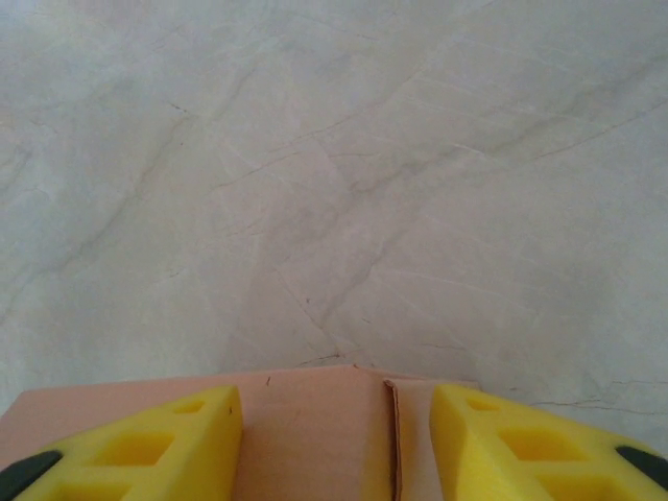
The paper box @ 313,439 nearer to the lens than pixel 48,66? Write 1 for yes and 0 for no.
1

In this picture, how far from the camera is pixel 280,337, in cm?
22.0 centimetres

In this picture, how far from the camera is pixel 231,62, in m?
0.257 metres

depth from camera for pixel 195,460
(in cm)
6.6 centimetres

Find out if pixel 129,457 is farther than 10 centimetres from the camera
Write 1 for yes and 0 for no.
0

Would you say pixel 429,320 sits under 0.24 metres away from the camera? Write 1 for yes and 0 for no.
1

